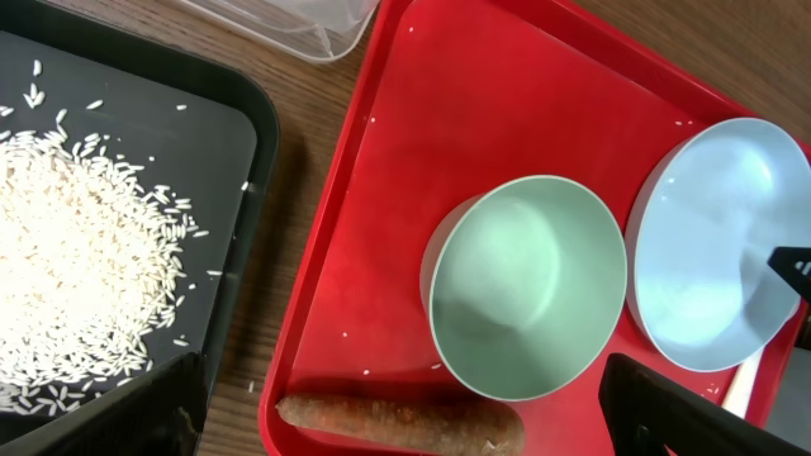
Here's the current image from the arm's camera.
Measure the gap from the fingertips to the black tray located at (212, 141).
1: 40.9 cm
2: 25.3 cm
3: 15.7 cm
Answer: 3: 15.7 cm
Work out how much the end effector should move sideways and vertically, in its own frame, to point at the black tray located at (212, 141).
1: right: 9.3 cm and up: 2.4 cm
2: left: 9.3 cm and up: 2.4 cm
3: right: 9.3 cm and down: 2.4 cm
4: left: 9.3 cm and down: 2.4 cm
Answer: 2: left: 9.3 cm and up: 2.4 cm
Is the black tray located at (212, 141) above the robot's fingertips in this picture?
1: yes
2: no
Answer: 1: yes
